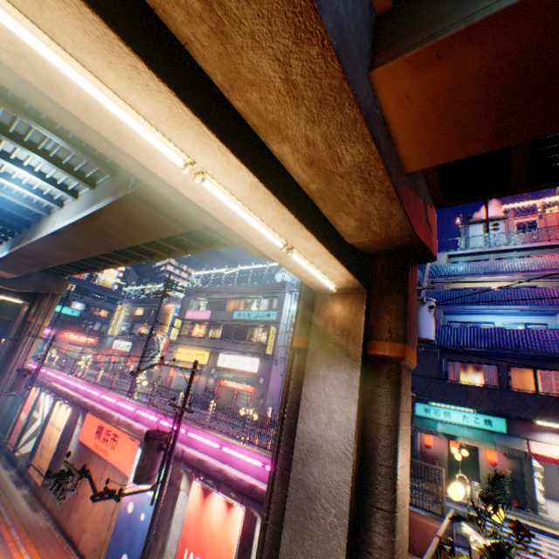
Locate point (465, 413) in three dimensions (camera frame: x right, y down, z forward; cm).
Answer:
(1052, 757, 1577)

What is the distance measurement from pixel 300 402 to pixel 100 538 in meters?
14.1

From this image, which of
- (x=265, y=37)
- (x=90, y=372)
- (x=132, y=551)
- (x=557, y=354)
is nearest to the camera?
(x=265, y=37)

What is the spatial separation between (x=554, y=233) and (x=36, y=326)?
146 ft

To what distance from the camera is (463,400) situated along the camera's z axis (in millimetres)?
15258

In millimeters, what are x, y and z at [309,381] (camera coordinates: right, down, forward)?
(793, 2679, 7359)

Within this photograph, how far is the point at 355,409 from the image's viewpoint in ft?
21.2

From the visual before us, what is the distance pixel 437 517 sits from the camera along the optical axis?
1116 centimetres

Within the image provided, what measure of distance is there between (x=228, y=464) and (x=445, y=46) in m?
13.6

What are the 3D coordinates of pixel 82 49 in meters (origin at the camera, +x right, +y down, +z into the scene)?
(-1.93, -2.25, 2.73)

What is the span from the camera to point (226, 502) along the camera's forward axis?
962 cm

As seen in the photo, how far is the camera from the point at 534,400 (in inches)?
539

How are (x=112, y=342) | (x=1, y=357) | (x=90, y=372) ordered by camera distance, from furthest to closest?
(x=112, y=342), (x=90, y=372), (x=1, y=357)

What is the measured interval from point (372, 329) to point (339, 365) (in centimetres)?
127

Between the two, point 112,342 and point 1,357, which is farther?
point 112,342

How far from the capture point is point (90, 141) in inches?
192

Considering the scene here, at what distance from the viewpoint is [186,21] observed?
2.90 meters

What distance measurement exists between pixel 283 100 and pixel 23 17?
101 inches

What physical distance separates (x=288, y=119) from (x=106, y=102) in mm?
2166

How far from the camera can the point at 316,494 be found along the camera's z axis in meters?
6.25

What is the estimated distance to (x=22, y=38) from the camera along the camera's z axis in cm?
274

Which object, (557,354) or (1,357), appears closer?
(557,354)

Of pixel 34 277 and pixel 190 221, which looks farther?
pixel 34 277
